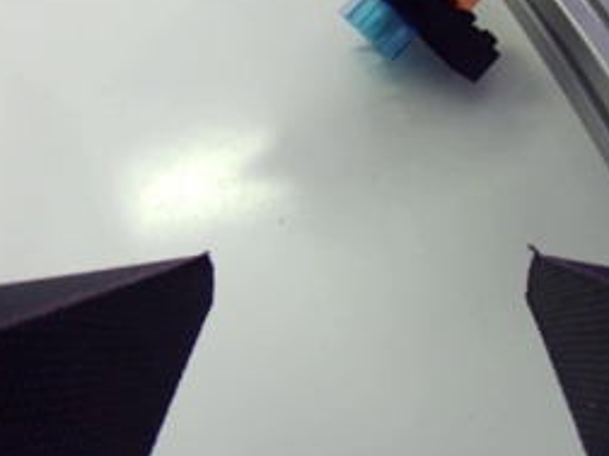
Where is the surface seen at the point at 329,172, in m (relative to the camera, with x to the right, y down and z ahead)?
(0.011, -0.025, 0.248)

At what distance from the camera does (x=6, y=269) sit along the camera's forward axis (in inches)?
9.36

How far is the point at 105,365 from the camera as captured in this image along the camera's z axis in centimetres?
7.8

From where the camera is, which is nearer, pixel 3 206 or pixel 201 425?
pixel 201 425

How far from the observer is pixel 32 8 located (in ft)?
1.032

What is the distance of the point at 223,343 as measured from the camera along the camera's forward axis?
8.61 inches

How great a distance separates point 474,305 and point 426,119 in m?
0.094

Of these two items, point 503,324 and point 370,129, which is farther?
point 370,129

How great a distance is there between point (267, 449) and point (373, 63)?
7.56 inches

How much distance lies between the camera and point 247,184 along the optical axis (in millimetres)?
248

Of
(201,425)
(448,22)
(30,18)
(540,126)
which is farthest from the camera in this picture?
(30,18)

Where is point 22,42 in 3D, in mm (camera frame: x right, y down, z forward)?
(-182, -108, 301)

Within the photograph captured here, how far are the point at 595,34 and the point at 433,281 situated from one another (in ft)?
0.460

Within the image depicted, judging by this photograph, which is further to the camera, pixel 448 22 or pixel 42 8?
pixel 42 8

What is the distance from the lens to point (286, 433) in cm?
20.2

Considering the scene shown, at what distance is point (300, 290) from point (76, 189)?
0.121 meters

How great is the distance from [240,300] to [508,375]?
11.2 centimetres

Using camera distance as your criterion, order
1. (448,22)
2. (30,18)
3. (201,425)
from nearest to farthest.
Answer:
(201,425)
(448,22)
(30,18)

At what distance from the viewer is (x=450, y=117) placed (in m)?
0.255

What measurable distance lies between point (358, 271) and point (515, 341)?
0.071 metres

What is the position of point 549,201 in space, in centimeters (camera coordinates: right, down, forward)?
(11.1, -0.9, 23.2)

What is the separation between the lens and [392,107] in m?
0.260

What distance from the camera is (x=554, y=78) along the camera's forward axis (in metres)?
0.260
